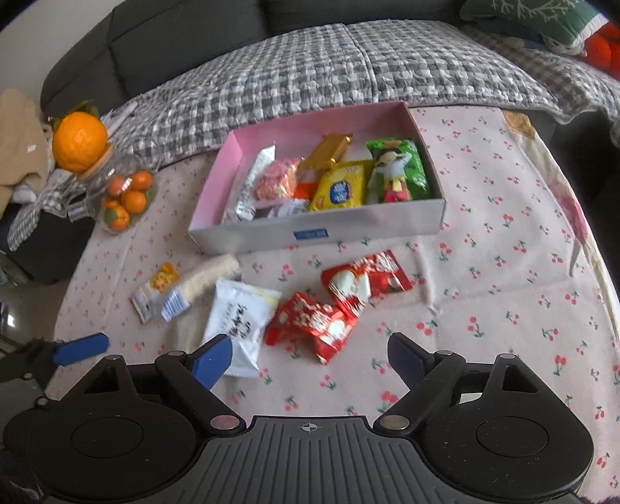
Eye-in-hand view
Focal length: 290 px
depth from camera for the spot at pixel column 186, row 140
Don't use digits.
forty-two centimetres
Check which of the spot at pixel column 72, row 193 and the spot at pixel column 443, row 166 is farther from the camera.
the spot at pixel column 72, row 193
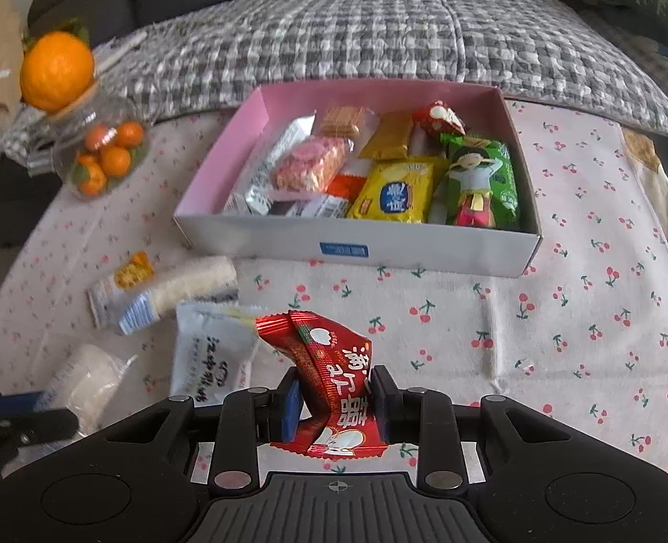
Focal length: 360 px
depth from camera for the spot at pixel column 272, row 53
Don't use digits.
thirty-seven centimetres
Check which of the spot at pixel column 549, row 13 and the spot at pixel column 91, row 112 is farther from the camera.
the spot at pixel column 549, row 13
